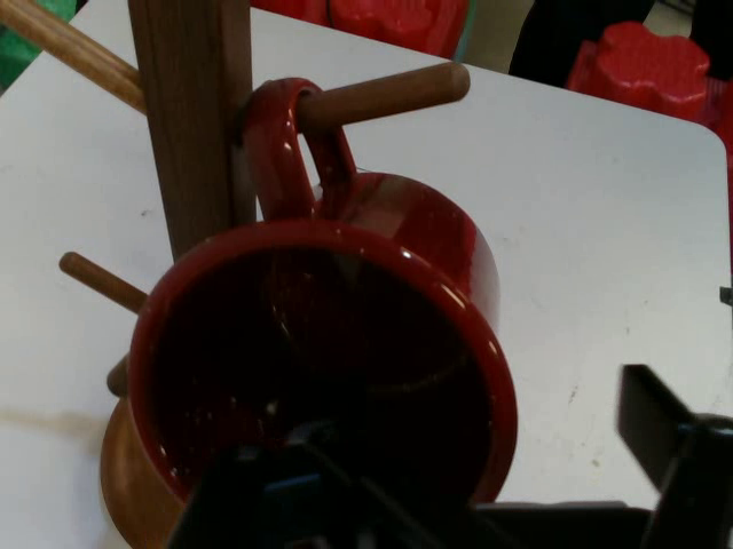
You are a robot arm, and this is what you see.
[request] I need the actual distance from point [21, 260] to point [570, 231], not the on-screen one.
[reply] 40.2 cm.
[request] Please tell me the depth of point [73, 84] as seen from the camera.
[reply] 58.4 cm.
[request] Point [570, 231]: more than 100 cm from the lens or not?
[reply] No.
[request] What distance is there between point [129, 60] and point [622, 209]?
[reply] 43.7 cm.
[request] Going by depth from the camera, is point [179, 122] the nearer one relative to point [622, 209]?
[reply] Yes.
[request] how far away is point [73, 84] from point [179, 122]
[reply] 46.3 cm.
